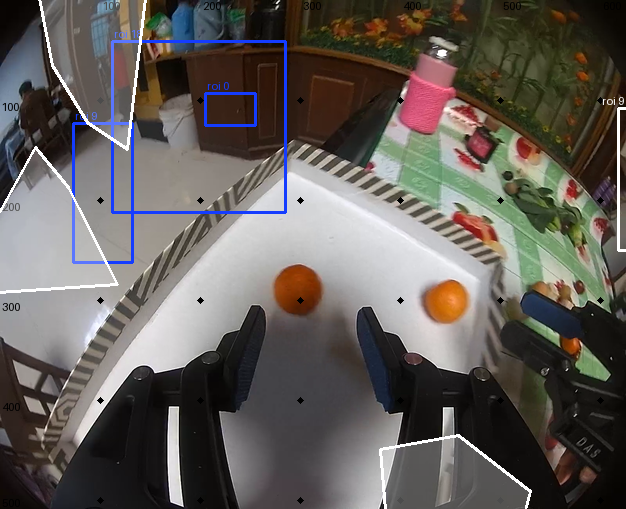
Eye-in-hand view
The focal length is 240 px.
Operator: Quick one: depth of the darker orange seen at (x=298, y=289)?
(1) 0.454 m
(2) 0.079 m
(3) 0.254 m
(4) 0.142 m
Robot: (4) 0.142 m
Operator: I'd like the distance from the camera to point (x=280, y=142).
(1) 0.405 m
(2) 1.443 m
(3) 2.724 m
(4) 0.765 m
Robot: (2) 1.443 m
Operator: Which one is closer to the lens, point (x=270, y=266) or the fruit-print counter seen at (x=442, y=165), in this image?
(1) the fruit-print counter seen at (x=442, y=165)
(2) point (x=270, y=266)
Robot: (2) point (x=270, y=266)
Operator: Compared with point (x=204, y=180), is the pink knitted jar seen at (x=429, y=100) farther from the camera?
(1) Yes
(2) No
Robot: (2) No
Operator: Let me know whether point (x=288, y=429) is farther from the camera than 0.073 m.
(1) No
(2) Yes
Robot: (2) Yes
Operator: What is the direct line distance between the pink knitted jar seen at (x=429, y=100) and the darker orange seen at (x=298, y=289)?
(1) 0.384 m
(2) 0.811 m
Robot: (1) 0.384 m
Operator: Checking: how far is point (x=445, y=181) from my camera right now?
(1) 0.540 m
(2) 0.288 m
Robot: (2) 0.288 m
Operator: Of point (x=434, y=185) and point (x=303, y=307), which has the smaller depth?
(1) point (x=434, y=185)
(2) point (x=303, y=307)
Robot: (2) point (x=303, y=307)
